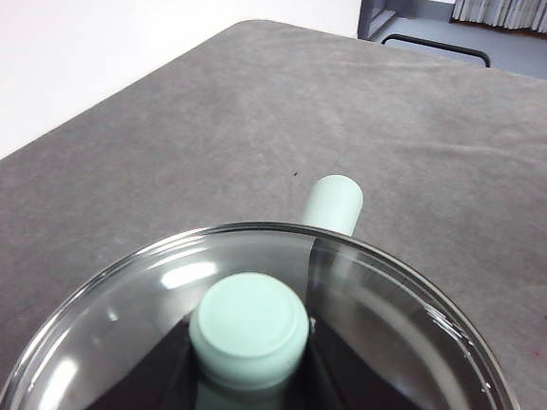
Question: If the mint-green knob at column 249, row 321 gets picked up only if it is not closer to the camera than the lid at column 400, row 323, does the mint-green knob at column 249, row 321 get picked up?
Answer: no

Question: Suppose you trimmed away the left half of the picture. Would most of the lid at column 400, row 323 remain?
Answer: yes

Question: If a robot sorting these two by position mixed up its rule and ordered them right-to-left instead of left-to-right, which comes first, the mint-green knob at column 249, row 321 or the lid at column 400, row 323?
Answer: the lid

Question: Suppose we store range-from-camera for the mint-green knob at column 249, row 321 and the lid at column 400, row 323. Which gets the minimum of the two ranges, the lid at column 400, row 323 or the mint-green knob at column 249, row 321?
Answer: the mint-green knob

